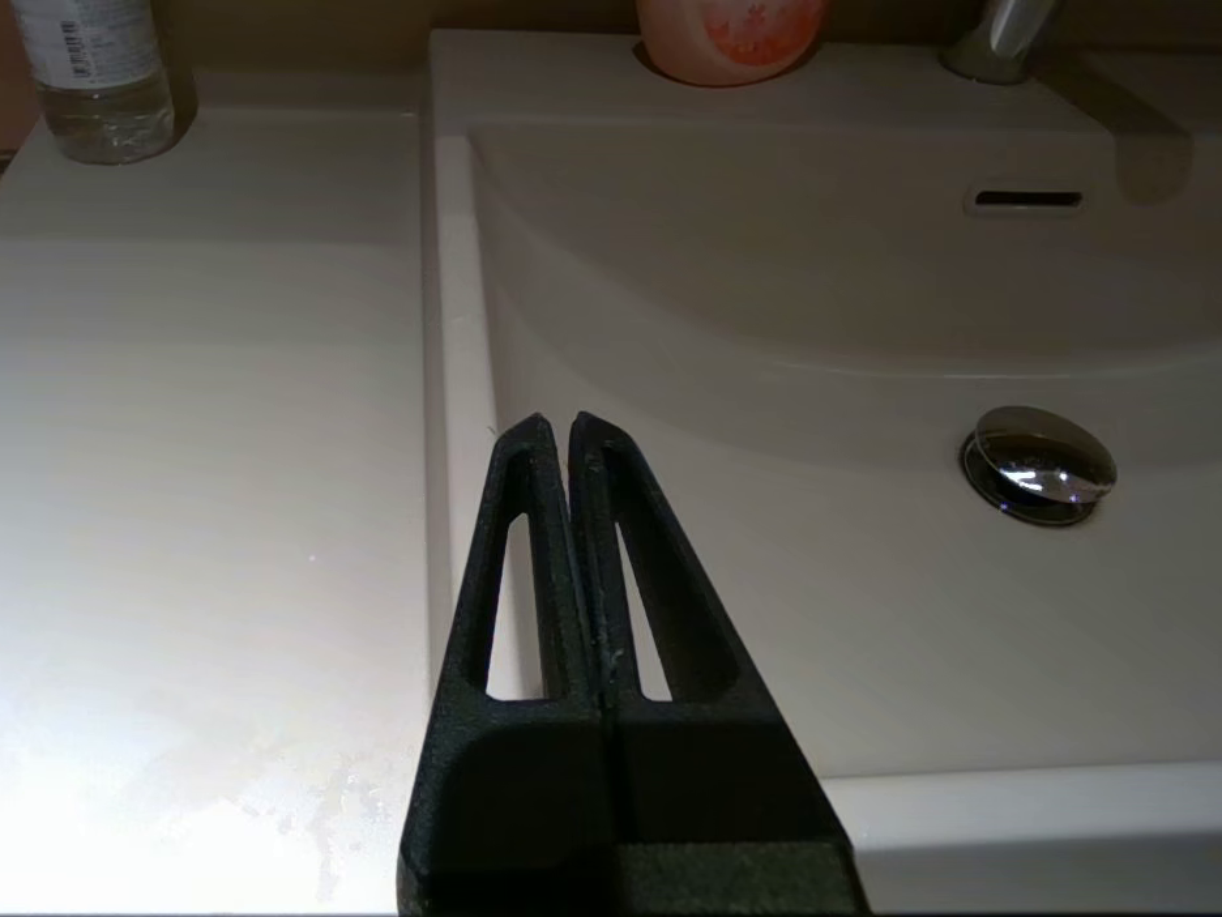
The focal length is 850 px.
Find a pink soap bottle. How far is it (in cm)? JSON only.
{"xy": [720, 41], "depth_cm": 42.5}
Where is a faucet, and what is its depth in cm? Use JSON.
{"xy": [986, 56], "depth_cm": 46.3}
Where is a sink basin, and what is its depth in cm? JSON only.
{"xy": [864, 250], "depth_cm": 45.8}
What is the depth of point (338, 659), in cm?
27.7
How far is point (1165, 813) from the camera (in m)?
0.202
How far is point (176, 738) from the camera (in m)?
0.256
